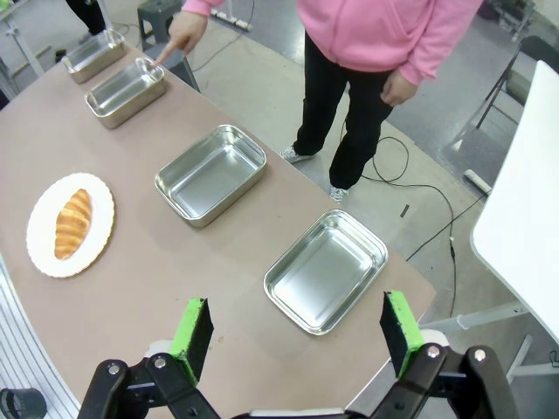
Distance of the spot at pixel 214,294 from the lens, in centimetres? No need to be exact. Roughly 50 cm
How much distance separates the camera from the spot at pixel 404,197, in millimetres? Roughly 1625 mm
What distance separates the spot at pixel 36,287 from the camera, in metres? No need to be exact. Roughly 0.48 m
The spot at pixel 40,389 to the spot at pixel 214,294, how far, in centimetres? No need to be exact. Roughly 55 cm
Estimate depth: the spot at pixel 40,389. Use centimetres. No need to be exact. Roughly 51 cm
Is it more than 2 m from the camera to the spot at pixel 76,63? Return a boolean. False
